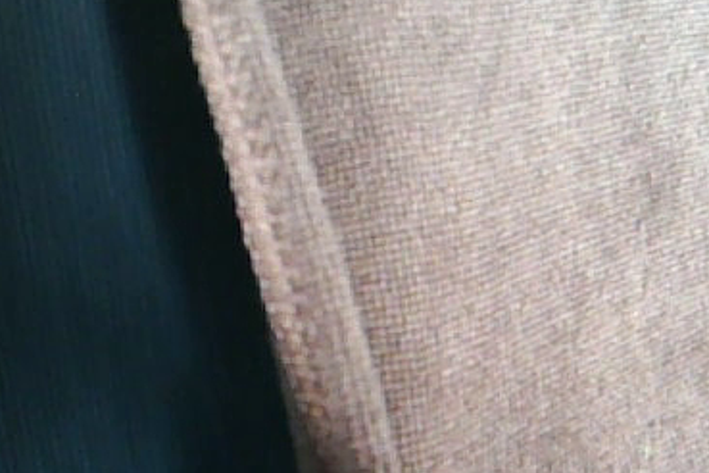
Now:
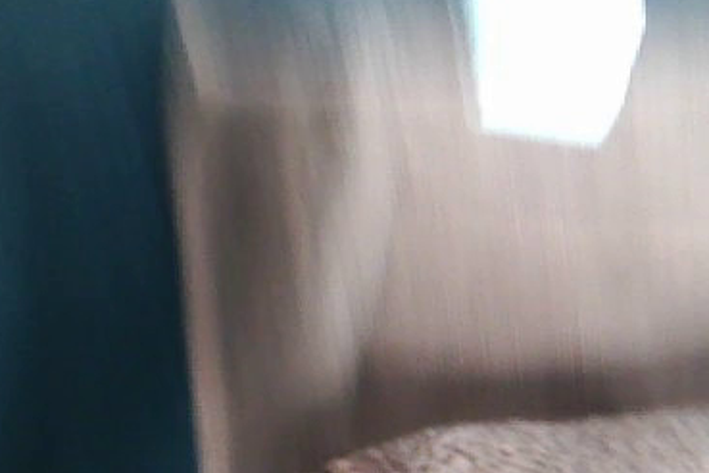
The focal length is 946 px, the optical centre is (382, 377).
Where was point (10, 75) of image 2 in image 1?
out of view
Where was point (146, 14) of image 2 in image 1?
out of view
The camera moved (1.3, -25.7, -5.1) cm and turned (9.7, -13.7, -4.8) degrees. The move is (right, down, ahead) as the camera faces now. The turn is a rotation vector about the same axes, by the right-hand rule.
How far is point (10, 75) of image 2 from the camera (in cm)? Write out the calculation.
Match in image 1: out of view, so can't triangulate
Estimated depth ≈ 15.9 cm
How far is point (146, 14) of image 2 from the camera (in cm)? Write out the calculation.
Match in image 1: out of view, so can't triangulate
Estimated depth ≈ 16.5 cm
